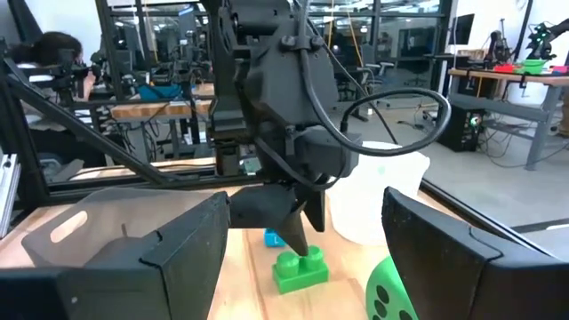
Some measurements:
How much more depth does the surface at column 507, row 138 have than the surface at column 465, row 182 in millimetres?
888 millimeters more distance.
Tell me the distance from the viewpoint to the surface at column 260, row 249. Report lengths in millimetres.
Its depth is about 410 millimeters.
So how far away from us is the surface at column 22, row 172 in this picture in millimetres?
I'd estimate 504 millimeters.
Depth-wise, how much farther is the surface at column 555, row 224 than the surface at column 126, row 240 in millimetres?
That's about 1343 millimeters.
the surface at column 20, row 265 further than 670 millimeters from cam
Nope.
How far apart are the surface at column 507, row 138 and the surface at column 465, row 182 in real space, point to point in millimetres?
Straight line: 1431 millimeters.
